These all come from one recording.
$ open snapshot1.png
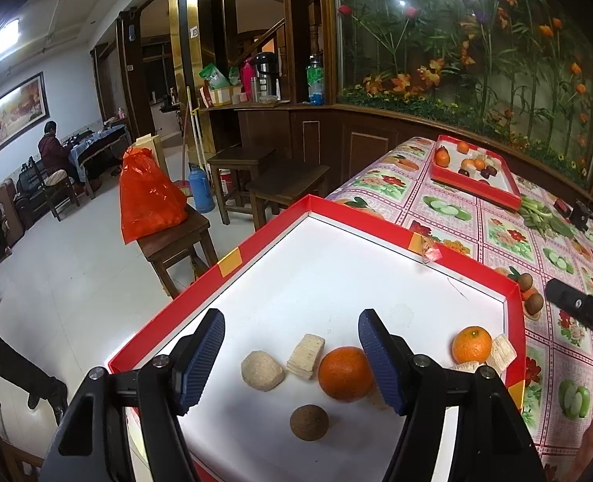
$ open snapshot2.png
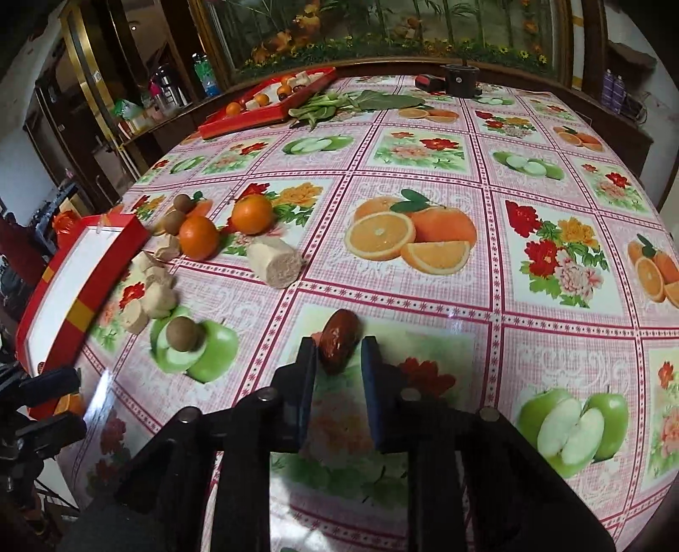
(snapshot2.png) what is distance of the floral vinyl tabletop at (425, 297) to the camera In camera coordinates, the floral vinyl tabletop at (425, 297) has a depth of 0.140 meters.
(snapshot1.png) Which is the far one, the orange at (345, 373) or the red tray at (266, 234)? Between the red tray at (266, 234) and the orange at (345, 373), the one that lies farther from the camera is the red tray.
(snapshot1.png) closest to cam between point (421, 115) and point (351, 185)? Comparing point (421, 115) and point (351, 185), the smaller distance from the camera belongs to point (351, 185).
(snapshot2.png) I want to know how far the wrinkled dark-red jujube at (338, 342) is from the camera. The estimated depth of the wrinkled dark-red jujube at (338, 342) from the camera is 0.122 meters.
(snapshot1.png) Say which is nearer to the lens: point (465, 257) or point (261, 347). Of the two, point (465, 257) and point (261, 347), the one nearest the camera is point (261, 347).
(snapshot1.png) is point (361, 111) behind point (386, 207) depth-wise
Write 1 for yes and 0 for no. 1
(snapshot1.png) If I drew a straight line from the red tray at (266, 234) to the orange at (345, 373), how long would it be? As the crow flies, the red tray at (266, 234) to the orange at (345, 373) is 0.152 meters.
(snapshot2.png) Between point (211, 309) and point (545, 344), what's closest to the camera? Weighing point (211, 309) against point (545, 344) for camera distance, the nearer is point (545, 344).
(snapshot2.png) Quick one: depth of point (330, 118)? Point (330, 118) appears at a camera distance of 0.331 meters.
